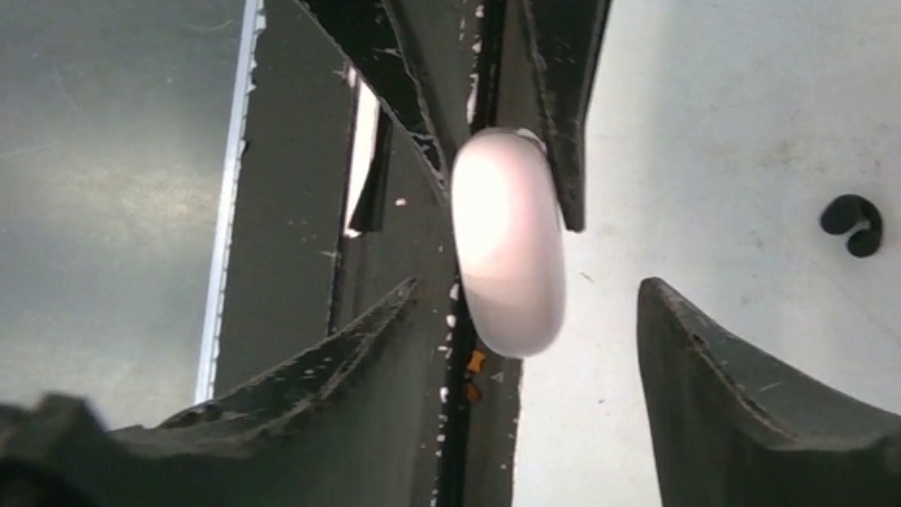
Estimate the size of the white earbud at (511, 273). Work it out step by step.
Real size: about 5.1 cm
Edge pixels: (497, 130), (520, 356)
Size in pixels = sqrt((520 - 497)^2 + (356 - 130)^2) = 227 px
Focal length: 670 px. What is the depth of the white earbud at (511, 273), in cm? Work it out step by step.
Depth = focal length * real size / size in pixels = 670 * 5.1 / 227 = 15.1 cm
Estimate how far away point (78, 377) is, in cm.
34.2
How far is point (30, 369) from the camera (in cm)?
34.8
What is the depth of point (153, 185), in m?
0.346
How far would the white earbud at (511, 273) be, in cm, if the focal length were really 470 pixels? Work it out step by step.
Depth = focal length * real size / size in pixels = 470 * 5.1 / 227 = 10.6 cm
